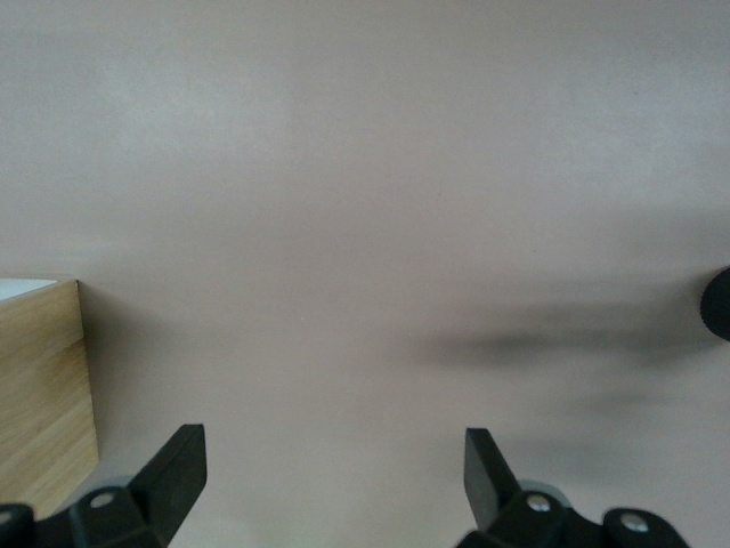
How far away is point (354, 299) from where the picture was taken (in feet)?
1.740

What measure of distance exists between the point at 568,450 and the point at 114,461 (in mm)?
602

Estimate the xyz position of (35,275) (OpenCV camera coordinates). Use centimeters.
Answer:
(-40.1, 0.0, 52.8)

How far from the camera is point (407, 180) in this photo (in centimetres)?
49.8

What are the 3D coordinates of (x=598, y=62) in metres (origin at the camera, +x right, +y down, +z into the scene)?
(0.246, -0.228, 0.467)

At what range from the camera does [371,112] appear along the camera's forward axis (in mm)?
483

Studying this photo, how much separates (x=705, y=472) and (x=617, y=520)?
2.092 feet

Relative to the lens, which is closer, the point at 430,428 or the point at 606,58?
the point at 606,58

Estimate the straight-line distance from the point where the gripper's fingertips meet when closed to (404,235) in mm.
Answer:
368

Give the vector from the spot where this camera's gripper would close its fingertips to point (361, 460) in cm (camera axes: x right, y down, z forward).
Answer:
(0.2, 18.4, 41.6)

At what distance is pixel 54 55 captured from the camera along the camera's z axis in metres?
0.474

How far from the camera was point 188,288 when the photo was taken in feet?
1.739

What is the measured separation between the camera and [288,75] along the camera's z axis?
0.475m

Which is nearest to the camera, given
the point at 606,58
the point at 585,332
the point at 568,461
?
the point at 606,58

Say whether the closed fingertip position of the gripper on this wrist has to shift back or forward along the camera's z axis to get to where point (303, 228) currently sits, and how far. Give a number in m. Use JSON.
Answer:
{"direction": "forward", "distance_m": 0.348}

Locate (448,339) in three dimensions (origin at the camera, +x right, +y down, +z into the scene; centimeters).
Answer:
(9.9, 7.8, 54.0)

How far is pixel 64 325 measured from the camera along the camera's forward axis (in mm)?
507

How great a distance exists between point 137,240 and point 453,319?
387 millimetres

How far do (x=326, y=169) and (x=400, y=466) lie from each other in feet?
1.283

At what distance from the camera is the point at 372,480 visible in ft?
1.924

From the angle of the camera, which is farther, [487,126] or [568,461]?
[568,461]

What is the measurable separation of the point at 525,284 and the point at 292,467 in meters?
0.382

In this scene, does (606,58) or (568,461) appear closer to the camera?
(606,58)

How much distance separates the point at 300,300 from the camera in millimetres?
532

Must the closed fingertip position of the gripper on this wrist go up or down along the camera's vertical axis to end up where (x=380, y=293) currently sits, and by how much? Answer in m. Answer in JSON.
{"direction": "up", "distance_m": 0.038}

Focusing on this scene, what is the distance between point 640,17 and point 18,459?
0.788 m

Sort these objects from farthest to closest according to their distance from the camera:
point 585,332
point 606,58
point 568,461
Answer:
point 568,461 → point 585,332 → point 606,58
